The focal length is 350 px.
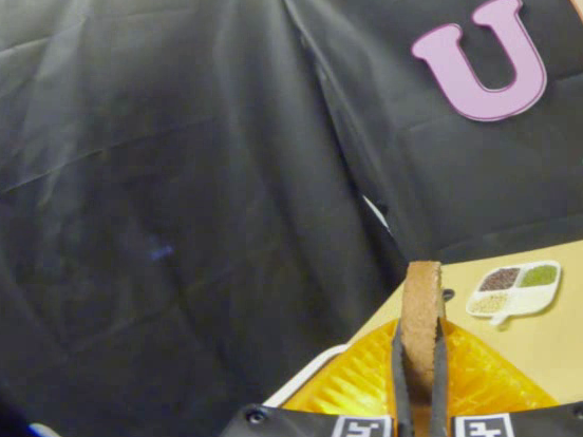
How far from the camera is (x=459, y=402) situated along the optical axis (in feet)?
0.247

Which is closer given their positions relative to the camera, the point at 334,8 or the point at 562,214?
the point at 562,214

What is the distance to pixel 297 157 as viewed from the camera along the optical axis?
3.157 ft

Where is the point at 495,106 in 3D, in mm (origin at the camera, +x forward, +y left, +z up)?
(684, -475, 315)

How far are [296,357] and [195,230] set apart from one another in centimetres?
45.3

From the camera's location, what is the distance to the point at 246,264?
2.874ft

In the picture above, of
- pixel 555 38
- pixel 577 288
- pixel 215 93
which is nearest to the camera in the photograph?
pixel 577 288

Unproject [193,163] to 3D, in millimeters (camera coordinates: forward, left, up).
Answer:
(847, 254, 148)

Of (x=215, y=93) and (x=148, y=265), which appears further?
(x=215, y=93)

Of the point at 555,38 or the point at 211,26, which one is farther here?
the point at 211,26

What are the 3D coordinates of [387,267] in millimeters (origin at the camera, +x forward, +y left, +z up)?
(1026, -285, -175)

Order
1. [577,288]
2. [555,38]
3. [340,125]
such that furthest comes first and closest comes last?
[340,125] > [555,38] > [577,288]

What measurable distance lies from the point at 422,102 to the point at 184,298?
829 mm

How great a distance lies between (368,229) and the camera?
1010 millimetres

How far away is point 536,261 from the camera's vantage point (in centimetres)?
54.6

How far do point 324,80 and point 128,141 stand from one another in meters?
0.606

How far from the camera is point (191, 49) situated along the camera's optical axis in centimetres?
86.7

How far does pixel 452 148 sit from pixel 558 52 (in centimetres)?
40.1

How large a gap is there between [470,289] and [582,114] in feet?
1.721

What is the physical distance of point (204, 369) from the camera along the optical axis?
768 millimetres

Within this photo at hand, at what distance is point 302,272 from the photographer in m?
0.938

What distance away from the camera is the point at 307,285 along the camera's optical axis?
3.083ft

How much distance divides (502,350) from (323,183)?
2.250 feet
